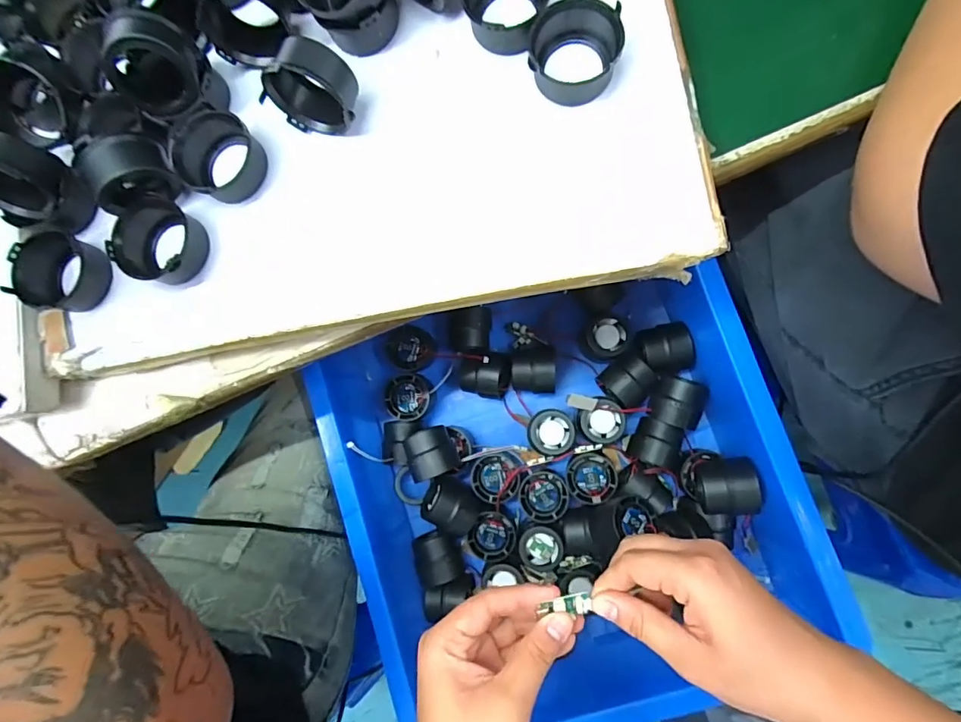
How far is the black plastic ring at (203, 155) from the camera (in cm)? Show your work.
Opposite edges: (170, 156), (267, 156)
Real span ≈ 6.3 cm
Apparent span = 267 - 170 = 97 px
Focal length ≈ 470 px
Distance from the camera = focal length * real span / apparent span = 470 * 6.3 / 97 = 30.5 cm
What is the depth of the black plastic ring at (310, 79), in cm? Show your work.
Opposite edges: (265, 69), (350, 127)
Real span ≈ 6.4 cm
Apparent span = sqrt((350 - 265)^2 + (127 - 69)^2) = 103 px
Distance from the camera = focal length * real span / apparent span = 470 * 6.4 / 103 = 29.2 cm
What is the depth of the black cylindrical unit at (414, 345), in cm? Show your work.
Opposite edges: (384, 348), (437, 348)
Real span ≈ 6.1 cm
Apparent span = 437 - 384 = 53 px
Distance from the camera = focal length * real span / apparent span = 470 * 6.1 / 53 = 54.1 cm
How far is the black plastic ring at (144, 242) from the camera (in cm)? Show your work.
Opposite edges: (105, 243), (210, 243)
Real span ≈ 6.8 cm
Apparent span = 210 - 105 = 105 px
Distance from the camera = focal length * real span / apparent span = 470 * 6.8 / 105 = 30.4 cm
